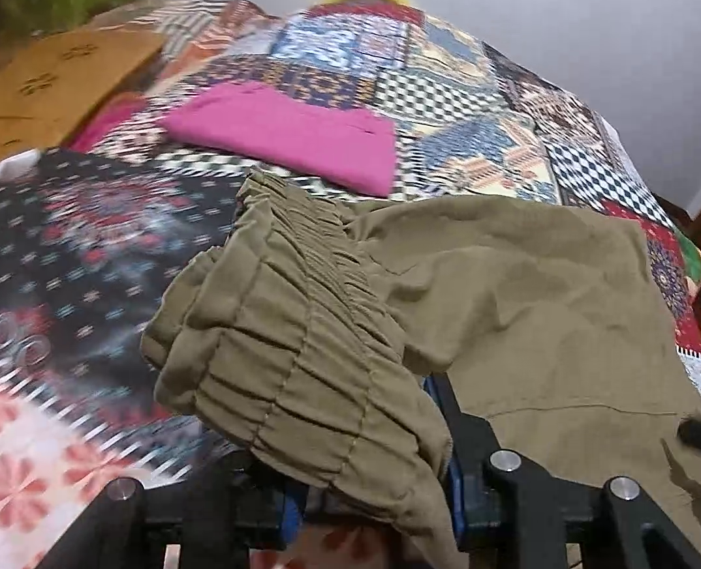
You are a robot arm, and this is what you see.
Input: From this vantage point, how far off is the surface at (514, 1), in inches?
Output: 46.4
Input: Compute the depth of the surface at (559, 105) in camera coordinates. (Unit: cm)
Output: 57.9
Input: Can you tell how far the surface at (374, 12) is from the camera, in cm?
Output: 64.1
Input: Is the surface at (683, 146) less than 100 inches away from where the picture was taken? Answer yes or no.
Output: yes
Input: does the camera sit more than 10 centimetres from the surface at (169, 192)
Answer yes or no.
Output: yes
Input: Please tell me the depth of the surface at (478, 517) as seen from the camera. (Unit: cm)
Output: 6.5
